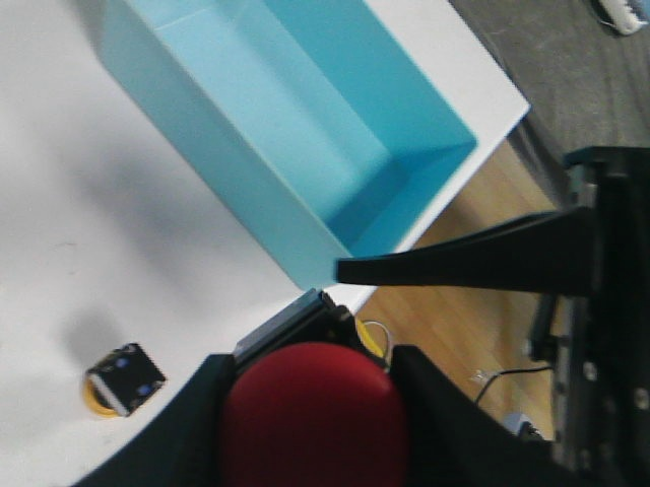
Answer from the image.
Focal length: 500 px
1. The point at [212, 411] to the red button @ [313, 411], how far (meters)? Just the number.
0.017
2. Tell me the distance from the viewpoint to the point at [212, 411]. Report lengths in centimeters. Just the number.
8.5
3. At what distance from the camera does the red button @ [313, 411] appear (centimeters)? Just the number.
8.7
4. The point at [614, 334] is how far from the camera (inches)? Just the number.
5.9
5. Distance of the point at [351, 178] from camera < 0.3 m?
no
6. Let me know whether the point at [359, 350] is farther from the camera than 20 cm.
no
